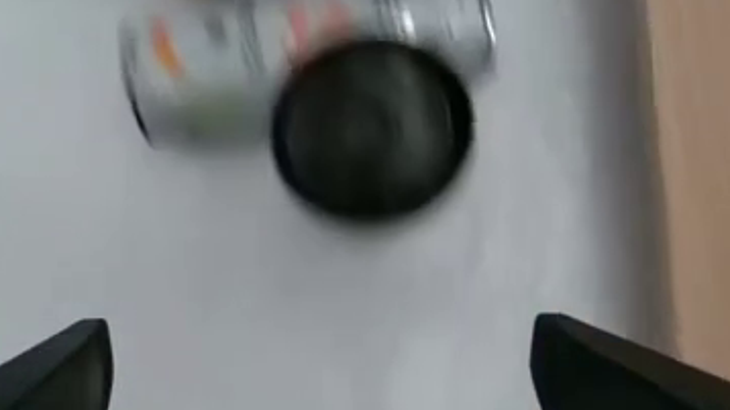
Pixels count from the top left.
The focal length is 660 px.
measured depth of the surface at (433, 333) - 0.331 metres
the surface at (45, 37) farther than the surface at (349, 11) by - 0.054 metres
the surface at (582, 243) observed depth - 0.337 metres
